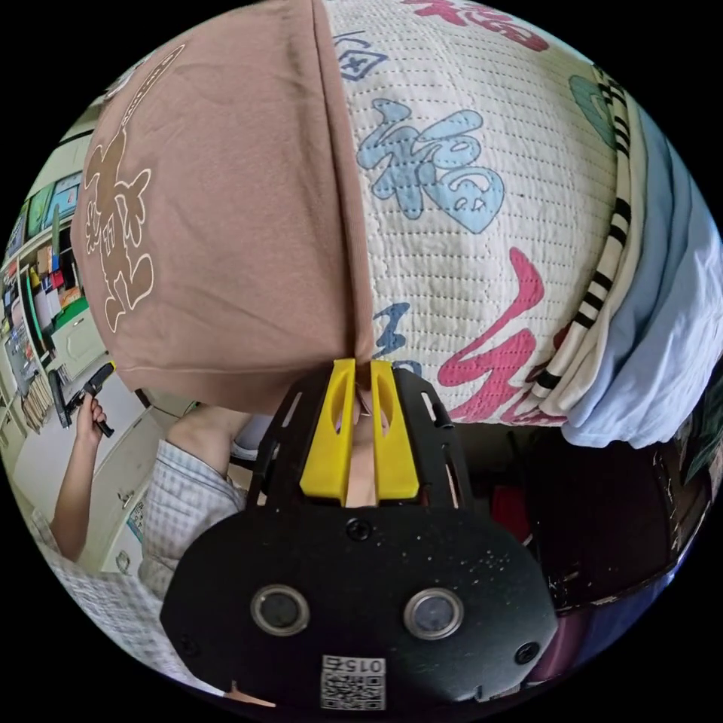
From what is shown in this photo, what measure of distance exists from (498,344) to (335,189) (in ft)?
0.483

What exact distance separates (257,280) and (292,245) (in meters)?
0.036

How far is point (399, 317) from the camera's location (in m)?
0.142

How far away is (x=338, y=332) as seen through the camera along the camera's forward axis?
0.477 feet

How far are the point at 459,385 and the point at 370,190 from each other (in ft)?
0.493

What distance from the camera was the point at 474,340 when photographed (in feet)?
0.443

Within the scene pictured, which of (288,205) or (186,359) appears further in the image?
(186,359)

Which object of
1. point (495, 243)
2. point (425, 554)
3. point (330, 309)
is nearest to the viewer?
point (425, 554)

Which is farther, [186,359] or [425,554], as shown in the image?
[186,359]

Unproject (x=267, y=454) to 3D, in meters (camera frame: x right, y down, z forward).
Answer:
(-0.035, 0.031, 0.069)

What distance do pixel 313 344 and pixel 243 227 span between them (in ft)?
0.313

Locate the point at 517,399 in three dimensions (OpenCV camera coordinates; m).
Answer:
(0.138, 0.028, 0.159)

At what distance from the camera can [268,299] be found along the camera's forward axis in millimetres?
135

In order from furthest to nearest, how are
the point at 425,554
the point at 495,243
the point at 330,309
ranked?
the point at 330,309
the point at 495,243
the point at 425,554

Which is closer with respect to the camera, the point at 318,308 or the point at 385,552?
the point at 385,552

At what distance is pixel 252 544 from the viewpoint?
0.127 feet

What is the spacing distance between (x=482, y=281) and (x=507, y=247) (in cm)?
2.8

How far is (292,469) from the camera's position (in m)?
0.064

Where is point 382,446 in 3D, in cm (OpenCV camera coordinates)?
(0.7, 2.8, 7.2)

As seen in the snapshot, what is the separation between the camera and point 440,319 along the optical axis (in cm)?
13.4

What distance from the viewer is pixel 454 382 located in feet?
0.524

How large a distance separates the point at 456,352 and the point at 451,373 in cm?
2.0

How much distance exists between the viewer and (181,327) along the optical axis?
14.9 centimetres
